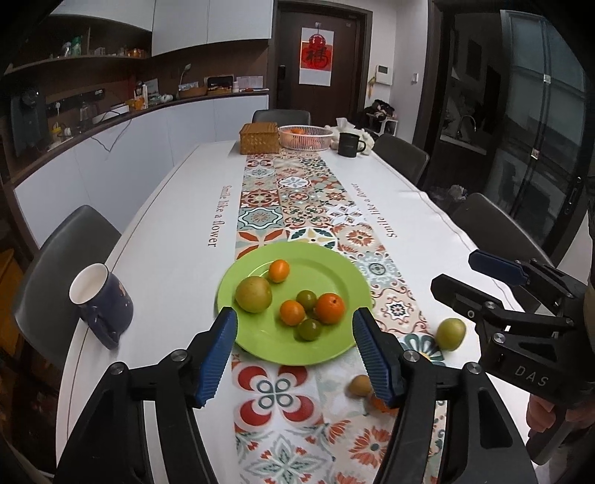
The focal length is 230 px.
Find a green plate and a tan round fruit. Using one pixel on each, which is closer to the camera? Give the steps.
Green plate: at (319, 269), depth ≈ 37.3 cm
Tan round fruit: at (253, 293), depth ≈ 28.2 cm
Depths: 28.2 < 37.3
Answer: tan round fruit
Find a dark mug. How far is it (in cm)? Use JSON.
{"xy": [350, 142], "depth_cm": 84.6}
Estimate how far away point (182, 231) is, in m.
0.452
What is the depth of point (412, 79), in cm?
140.5
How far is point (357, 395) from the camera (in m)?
0.226
